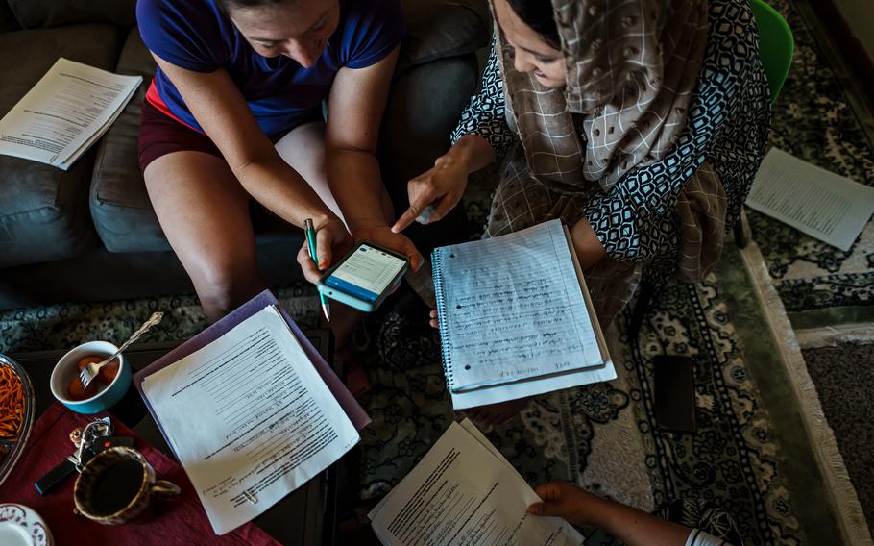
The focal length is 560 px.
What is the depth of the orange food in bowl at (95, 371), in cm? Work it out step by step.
Opposite edges: (79, 379), (114, 359)
Actual size parallel to the image plane ≈ 6.7 cm
Size in pixels = sqrt((114 - 79)^2 + (379 - 359)^2) = 40 px
Depth = focal length * actual size / size in pixels = 560 * 6.7 / 40 = 93.8 cm
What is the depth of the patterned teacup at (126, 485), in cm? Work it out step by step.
Opposite edges: (72, 490), (181, 490)
Actual size parallel to the image plane ≈ 15.1 cm
Size in pixels = 181 - 72 = 109 px
Depth = focal length * actual size / size in pixels = 560 * 15.1 / 109 = 77.6 cm
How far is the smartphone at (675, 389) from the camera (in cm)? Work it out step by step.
Opposite edges: (675, 355), (674, 432)
Actual size parallel to the image plane ≈ 19.4 cm
Size in pixels = sqrt((675 - 674)^2 + (432 - 355)^2) = 77 px
Depth = focal length * actual size / size in pixels = 560 * 19.4 / 77 = 141.1 cm
